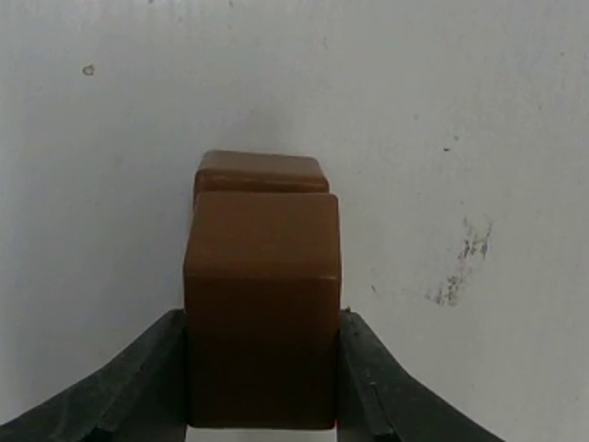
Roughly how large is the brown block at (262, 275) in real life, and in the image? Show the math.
Real span: about 4.8 cm
Endpoints: (260, 426), (264, 193)
Span in the image = sqrt((264 - 260)^2 + (426 - 193)^2) = 233 px
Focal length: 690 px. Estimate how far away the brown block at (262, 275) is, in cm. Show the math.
Distance = focal length * real span / span in the image = 690 * 4.8 / 233 = 14.2 cm
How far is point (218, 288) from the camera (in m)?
0.128
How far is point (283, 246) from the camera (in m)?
0.132
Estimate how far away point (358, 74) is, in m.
0.177
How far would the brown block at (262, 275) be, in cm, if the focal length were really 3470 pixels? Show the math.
Distance = focal length * real span / span in the image = 3470 * 4.8 / 233 = 71.5 cm
